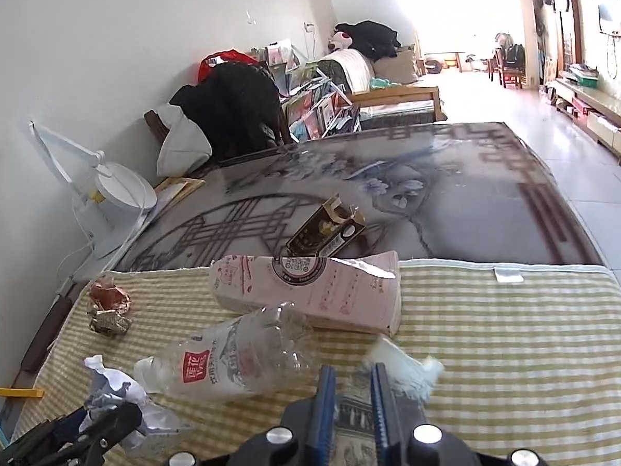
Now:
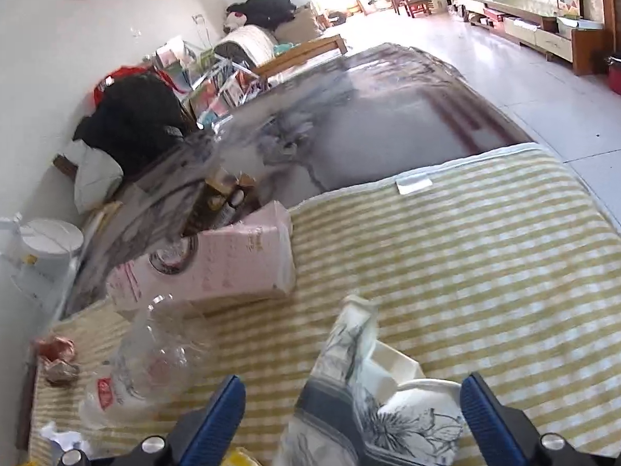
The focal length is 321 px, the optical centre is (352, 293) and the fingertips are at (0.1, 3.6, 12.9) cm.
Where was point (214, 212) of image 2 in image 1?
[322, 235]
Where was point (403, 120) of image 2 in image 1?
[503, 210]
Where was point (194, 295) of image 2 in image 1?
[309, 310]
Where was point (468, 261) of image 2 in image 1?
[539, 351]
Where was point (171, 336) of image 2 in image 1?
[291, 341]
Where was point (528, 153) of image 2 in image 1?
[598, 275]
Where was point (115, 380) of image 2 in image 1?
[215, 360]
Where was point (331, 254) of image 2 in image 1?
[433, 314]
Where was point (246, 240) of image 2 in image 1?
[370, 280]
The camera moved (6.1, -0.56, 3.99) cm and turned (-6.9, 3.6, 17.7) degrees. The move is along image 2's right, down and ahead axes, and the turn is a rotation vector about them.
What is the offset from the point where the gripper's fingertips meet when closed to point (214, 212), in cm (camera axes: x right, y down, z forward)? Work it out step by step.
Same point in image 1: (322, 235)
Lens distortion: too large to triangulate
Depth ~ 28.6 cm
Right of the camera ~ -13.5 cm
Down from the camera ~ -8.0 cm
Offset = (right, down, depth) - fingertips = (-13.5, -8.0, 28.6) - (0.1, 3.6, 12.9) = (-13.6, -11.6, 15.7) cm
Between the fingers? no
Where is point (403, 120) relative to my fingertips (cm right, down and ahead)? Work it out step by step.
Same point in image 1: (503, 210)
Lens distortion: too large to triangulate
Depth ~ 28.2 cm
Right of the camera ~ 5.0 cm
Down from the camera ~ -17.1 cm
Offset = (right, down, depth) - fingertips = (5.0, -17.1, 28.2) - (0.1, 3.6, 12.9) = (4.9, -20.7, 15.3) cm
Between the fingers? no
